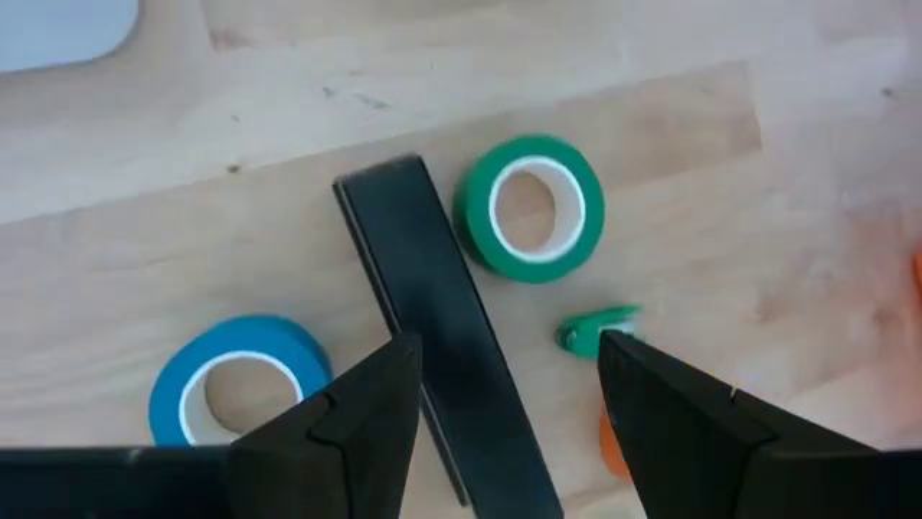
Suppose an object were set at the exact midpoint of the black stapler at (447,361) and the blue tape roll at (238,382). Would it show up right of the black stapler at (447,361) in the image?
No.
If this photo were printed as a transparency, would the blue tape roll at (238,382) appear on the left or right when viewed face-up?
Left.
